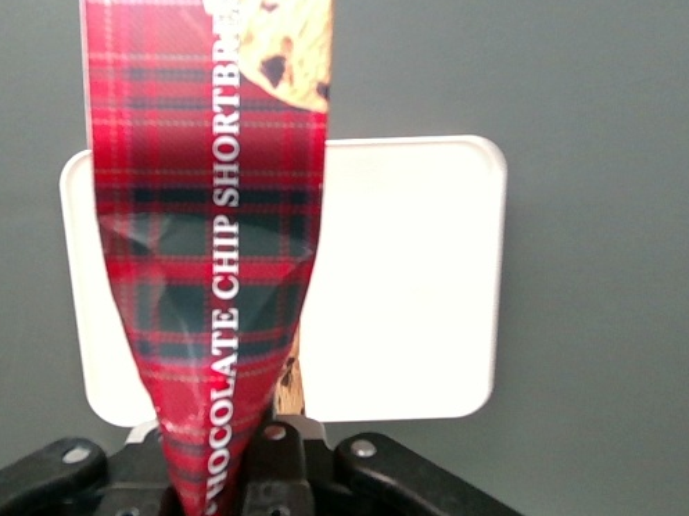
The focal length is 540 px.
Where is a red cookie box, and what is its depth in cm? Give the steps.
Position in the image: (210, 207)
Endpoints: (97, 219), (320, 219)
Size in the image = 320 − 97 = 223 px
Actual size ≈ 3.9 cm
Depth = focal length × actual size / size in the image = 540 × 3.9 / 223 = 9.4 cm
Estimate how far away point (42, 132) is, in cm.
46.7
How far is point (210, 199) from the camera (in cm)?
9.3
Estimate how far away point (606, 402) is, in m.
0.520
